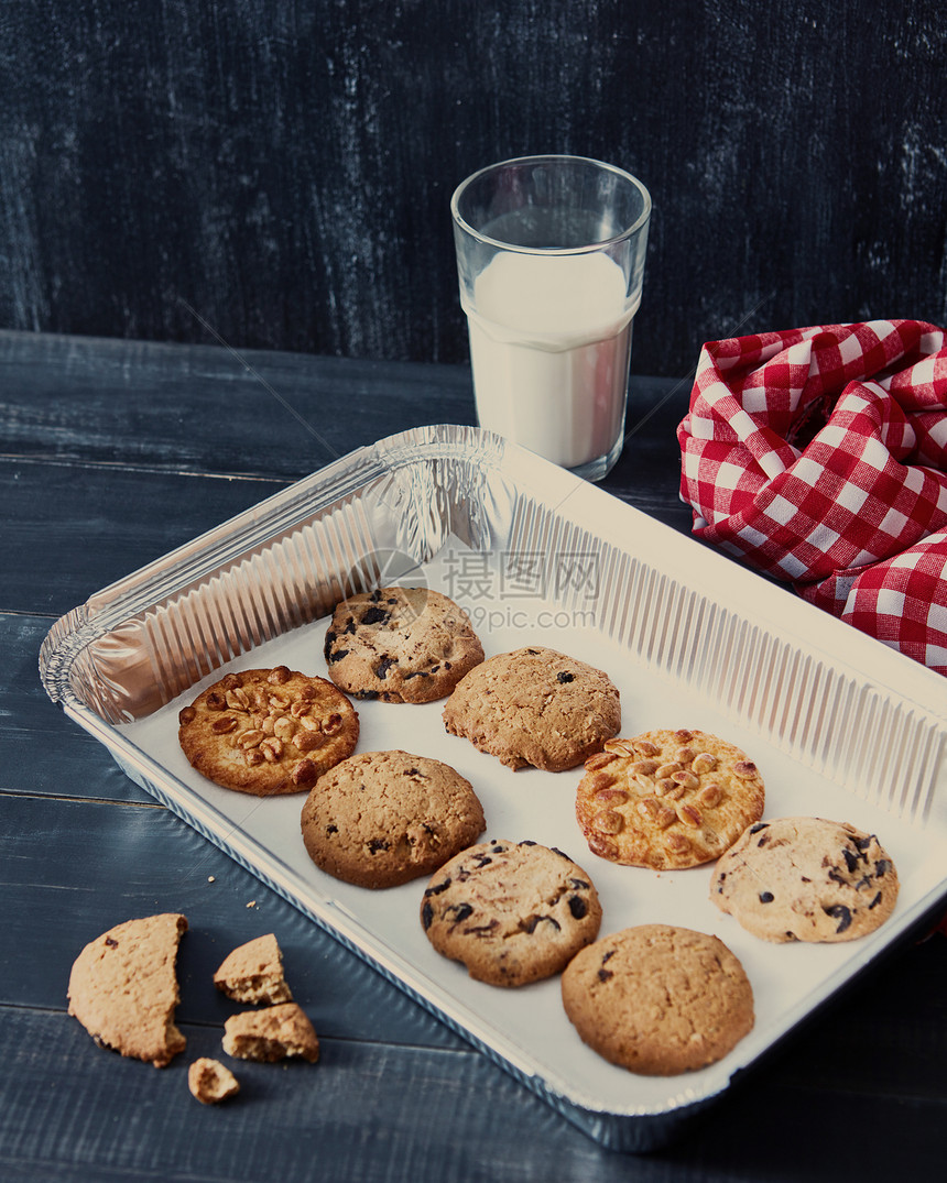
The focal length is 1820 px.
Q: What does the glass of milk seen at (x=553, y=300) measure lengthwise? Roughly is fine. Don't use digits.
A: Thirteen centimetres
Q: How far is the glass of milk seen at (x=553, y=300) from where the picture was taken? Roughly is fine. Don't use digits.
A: Seventy-four centimetres
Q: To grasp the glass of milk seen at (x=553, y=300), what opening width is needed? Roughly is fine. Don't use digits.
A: Seven centimetres
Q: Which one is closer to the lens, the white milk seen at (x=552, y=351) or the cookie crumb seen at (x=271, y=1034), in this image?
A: The cookie crumb
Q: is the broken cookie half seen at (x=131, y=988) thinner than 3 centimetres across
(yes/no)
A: No
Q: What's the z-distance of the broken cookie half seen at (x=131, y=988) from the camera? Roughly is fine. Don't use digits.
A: Fifty-seven centimetres
